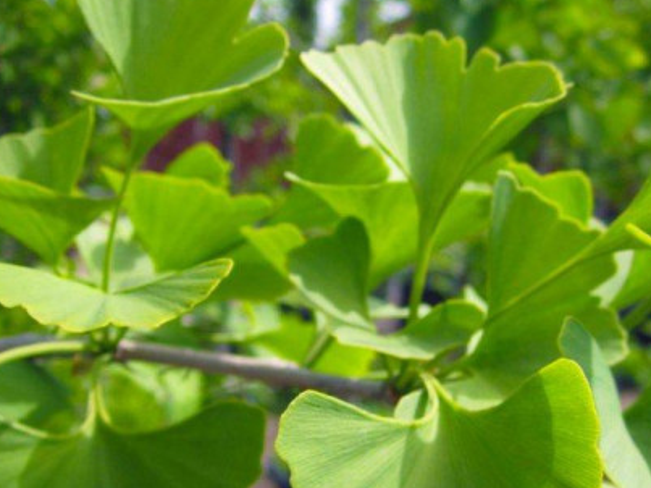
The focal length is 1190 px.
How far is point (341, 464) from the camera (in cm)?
23.4
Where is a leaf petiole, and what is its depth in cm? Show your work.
Pixel: (117, 215)
Edges: (102, 290), (133, 134)
Apparent span = sqrt((133 - 102)^2 + (290 - 134)^2) = 159 px
Real span: about 3.8 cm
Distance from the camera = focal length * real span / apparent span = 1190 * 3.8 / 159 = 28.4 cm
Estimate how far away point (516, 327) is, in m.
0.264
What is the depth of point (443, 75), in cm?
27.4
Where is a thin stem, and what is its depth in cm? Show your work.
Pixel: (251, 369)
Edges: (115, 349), (386, 391)
Apparent span = sqrt((386 - 115)^2 + (391 - 349)^2) = 274 px
Real span: about 6.8 cm
Distance from the camera = focal length * real span / apparent span = 1190 * 6.8 / 274 = 29.5 cm
